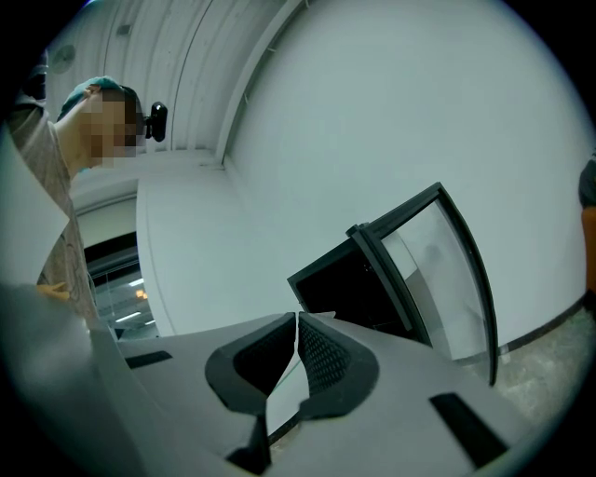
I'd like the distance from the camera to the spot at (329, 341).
Close to 66 mm.

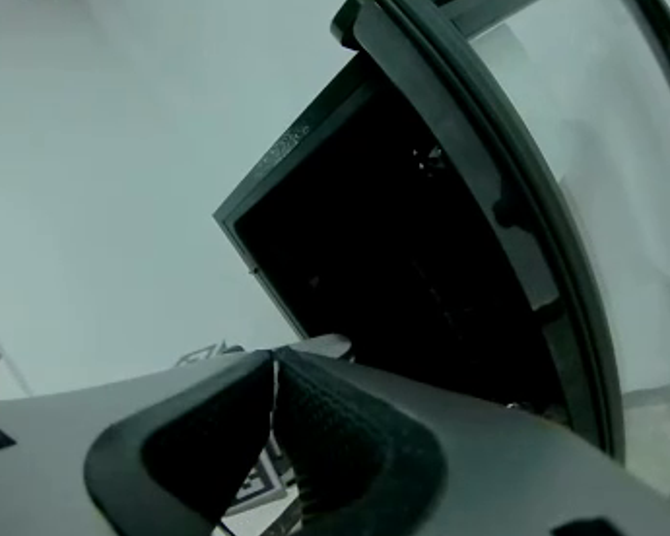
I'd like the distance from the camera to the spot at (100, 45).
Close to 759 mm.

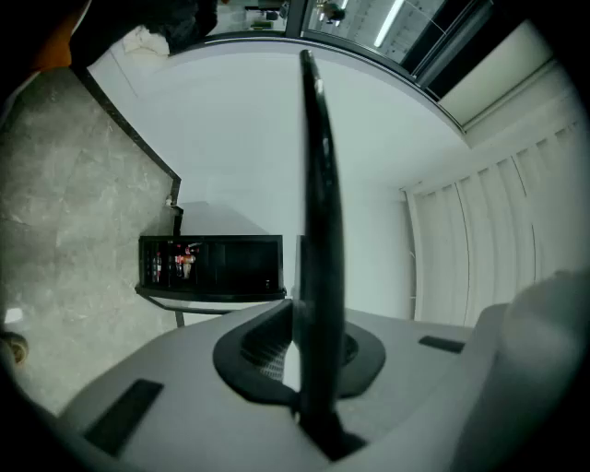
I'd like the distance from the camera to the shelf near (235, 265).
Close to 1038 mm.

